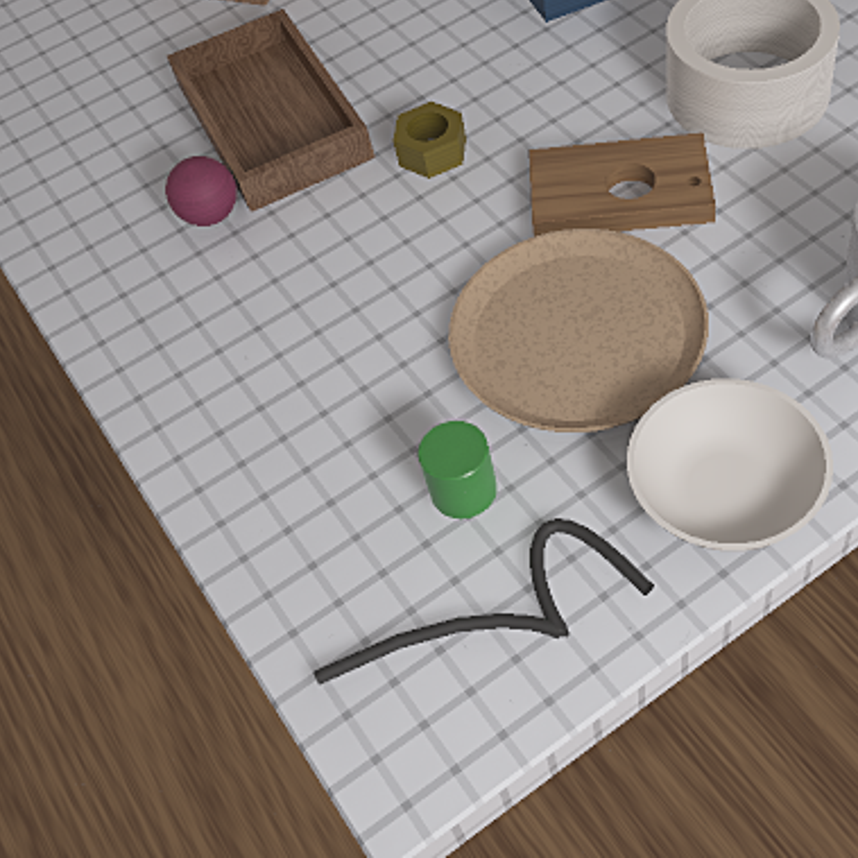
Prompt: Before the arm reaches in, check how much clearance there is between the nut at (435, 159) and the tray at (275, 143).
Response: Approximately 16 millimeters.

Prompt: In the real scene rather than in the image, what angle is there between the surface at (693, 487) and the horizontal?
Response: Approximately 0 degrees.

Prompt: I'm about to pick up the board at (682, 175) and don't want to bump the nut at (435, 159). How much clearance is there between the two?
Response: Approximately 41 millimeters.

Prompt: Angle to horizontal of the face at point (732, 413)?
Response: Approximately 51 degrees.

